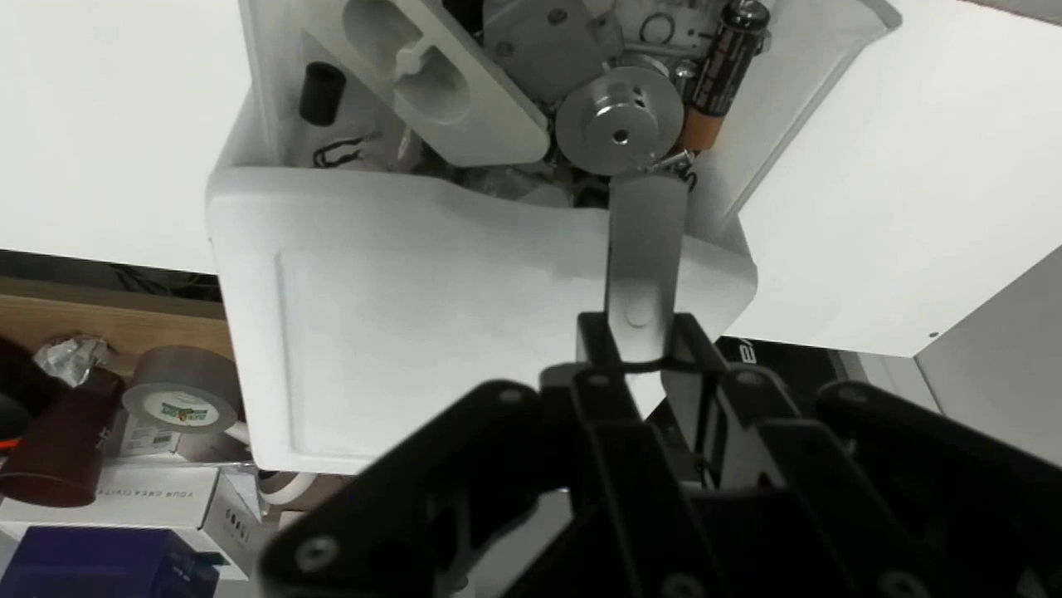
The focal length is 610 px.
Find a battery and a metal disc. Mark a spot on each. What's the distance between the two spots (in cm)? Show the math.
Battery: at (726, 68), depth ≈ 18.6 cm
Metal disc: at (610, 117), depth ≈ 19.8 cm
Gap in the image plane ≈ 3.6 cm
Depth gap = 19.8 − 18.6 = 1.2 cm
Straight-line distance = √(gap in the image plane² + depth gap²) = √(3.6² + 1.2²) = 3.8 cm
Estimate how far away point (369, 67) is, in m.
0.18
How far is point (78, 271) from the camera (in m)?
0.63
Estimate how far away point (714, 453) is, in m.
0.13
